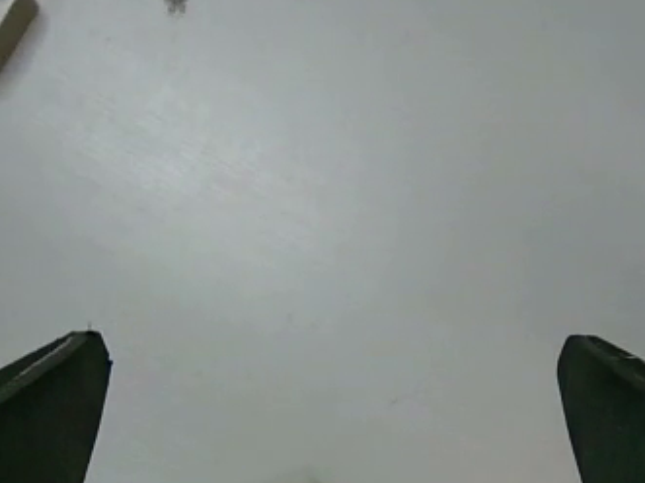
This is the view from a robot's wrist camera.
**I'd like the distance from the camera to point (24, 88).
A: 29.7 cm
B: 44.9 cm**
B: 44.9 cm

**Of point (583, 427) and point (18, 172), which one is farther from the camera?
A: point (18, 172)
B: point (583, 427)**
A: point (18, 172)

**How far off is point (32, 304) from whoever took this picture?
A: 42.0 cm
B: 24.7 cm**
A: 42.0 cm

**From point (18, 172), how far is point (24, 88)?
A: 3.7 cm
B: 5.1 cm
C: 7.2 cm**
B: 5.1 cm

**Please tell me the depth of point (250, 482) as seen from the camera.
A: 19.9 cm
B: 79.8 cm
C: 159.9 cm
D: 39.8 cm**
D: 39.8 cm

